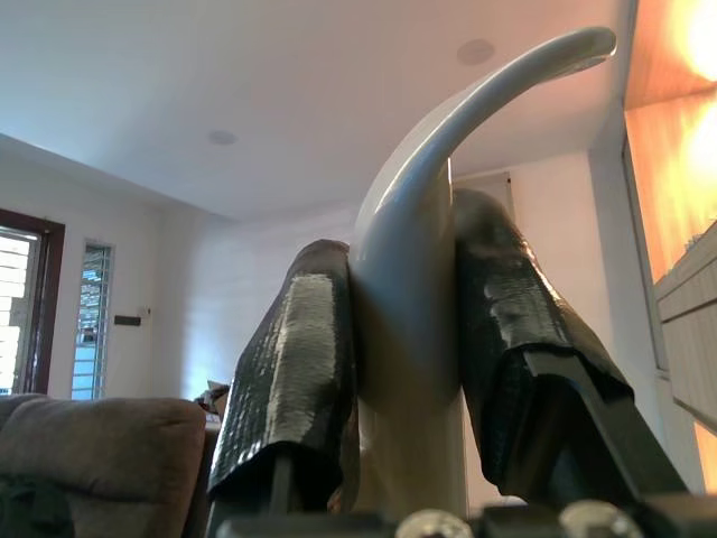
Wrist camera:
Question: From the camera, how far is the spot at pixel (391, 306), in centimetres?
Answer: 7.4 centimetres, roughly.

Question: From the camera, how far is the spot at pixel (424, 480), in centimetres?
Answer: 8.3 centimetres, roughly.

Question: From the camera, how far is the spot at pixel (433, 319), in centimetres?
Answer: 7.4 centimetres, roughly.

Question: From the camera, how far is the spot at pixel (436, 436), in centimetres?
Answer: 8.1 centimetres, roughly.

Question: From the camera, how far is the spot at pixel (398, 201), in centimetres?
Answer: 7.1 centimetres, roughly.

